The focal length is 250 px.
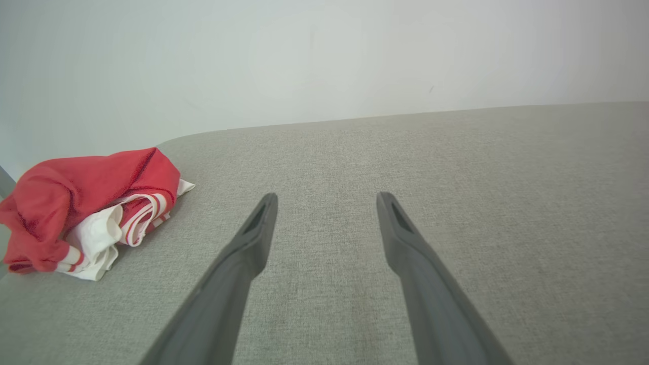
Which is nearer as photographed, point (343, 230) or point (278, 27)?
point (343, 230)

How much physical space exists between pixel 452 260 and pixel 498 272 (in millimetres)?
32

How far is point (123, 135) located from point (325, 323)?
0.743m

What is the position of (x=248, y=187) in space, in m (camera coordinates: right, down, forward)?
(-0.085, -0.007, 0.279)

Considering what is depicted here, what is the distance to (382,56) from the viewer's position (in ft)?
1.766

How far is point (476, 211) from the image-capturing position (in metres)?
0.220

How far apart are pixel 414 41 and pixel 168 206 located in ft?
1.838

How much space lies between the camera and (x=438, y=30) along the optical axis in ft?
1.671

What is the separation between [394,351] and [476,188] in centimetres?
17.4

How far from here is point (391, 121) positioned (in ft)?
1.346

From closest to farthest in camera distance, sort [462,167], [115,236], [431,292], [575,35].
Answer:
[431,292]
[115,236]
[462,167]
[575,35]

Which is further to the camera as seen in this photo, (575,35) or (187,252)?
(575,35)

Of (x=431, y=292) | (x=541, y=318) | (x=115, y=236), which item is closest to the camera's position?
(x=431, y=292)

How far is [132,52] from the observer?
0.524m

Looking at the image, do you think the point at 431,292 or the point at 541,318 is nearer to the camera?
the point at 431,292

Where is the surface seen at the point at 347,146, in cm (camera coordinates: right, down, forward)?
(3.1, -6.3, 33.4)

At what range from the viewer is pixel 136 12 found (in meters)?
0.483

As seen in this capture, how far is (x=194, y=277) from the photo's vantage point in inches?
7.78

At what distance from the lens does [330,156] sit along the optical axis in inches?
12.44

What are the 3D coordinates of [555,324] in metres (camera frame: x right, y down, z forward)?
(0.149, 0.085, 0.151)

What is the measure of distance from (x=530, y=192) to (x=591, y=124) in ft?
0.740

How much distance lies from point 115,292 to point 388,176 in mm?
270

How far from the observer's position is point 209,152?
1.219 ft
